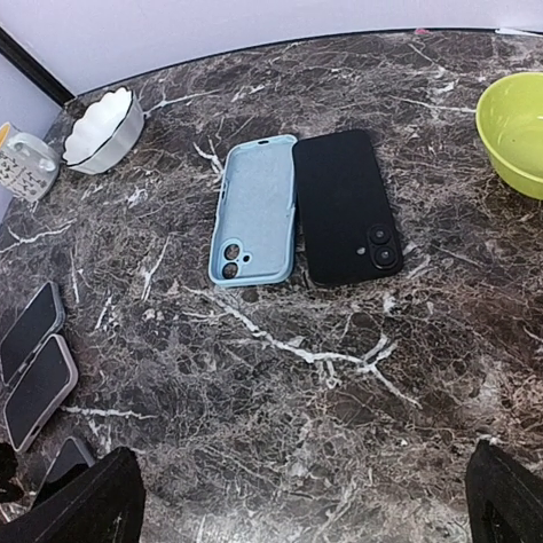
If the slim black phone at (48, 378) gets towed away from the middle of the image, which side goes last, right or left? right
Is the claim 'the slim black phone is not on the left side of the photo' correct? no
